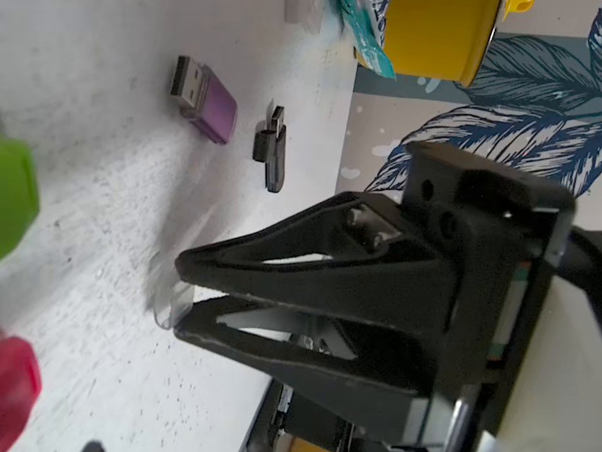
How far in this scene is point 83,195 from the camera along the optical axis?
0.318 ft

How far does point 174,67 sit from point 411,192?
0.095 metres

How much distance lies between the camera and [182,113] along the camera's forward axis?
0.456 ft

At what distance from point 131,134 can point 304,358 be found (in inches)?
3.40

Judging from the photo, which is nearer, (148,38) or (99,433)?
(148,38)

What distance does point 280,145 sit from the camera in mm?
255

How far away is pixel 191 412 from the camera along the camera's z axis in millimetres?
222

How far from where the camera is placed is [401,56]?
51.8 cm

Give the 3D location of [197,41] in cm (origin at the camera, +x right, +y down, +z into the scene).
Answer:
(-3.4, -5.7, 14.1)

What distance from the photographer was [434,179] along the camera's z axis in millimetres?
164

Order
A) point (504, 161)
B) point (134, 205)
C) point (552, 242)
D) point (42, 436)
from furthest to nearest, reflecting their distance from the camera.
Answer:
point (504, 161), point (552, 242), point (134, 205), point (42, 436)

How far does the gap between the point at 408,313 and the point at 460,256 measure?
20mm

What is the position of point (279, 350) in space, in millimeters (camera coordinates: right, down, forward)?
(-8, 38, 152)

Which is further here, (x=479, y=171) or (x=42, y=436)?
(x=479, y=171)

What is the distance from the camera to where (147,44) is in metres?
0.111

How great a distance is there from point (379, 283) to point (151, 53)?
0.088 m

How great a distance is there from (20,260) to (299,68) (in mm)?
241

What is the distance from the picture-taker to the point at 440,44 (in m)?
0.494

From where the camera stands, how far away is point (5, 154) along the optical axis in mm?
62

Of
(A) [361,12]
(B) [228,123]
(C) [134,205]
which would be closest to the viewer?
(C) [134,205]

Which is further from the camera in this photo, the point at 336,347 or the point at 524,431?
the point at 336,347

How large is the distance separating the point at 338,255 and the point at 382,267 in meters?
0.039

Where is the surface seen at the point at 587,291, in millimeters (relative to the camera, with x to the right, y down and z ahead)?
(85, 19, 172)
